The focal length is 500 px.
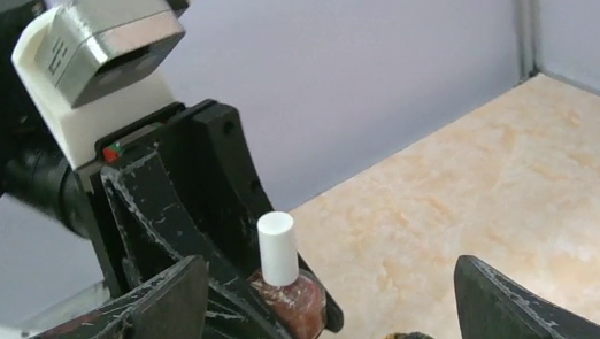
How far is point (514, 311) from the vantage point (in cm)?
9.3

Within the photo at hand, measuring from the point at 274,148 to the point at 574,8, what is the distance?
514 mm

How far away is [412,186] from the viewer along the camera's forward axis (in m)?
0.708

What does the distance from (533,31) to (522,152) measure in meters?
0.275

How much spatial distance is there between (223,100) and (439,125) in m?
0.395

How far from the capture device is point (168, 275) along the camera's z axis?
124 millimetres

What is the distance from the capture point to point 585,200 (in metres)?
0.580

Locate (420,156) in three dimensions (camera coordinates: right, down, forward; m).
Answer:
(0.186, -0.019, 0.757)

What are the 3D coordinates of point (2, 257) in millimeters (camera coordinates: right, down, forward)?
(-396, 119, 694)

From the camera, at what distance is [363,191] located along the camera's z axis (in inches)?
28.89

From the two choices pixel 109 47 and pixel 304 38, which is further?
pixel 304 38

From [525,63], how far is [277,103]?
0.468 m

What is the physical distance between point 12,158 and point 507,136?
649 millimetres

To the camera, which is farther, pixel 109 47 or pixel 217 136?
pixel 217 136

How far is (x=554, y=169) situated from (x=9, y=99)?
61.9 cm

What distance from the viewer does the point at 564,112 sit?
72.8 cm

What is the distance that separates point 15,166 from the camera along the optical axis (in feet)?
0.890

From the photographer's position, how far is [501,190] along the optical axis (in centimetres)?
64.2

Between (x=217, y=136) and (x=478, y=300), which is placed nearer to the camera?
(x=478, y=300)

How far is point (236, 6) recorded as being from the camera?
66.6 cm

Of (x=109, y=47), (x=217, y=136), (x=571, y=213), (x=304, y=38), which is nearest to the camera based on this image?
(x=109, y=47)

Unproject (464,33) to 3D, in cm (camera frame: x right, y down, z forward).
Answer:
(27.5, -22.6, 81.7)

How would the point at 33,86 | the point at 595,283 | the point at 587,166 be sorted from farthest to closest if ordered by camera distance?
the point at 587,166
the point at 595,283
the point at 33,86
